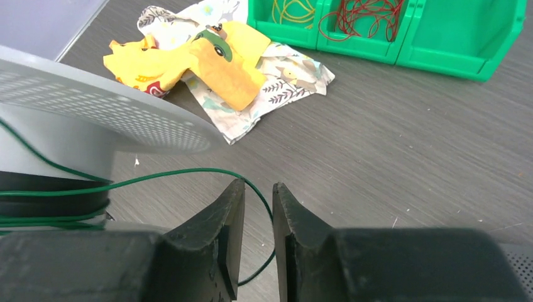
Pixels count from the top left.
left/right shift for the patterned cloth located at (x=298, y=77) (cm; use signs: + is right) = 6.3
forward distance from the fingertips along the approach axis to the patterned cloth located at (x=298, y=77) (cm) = 30.4
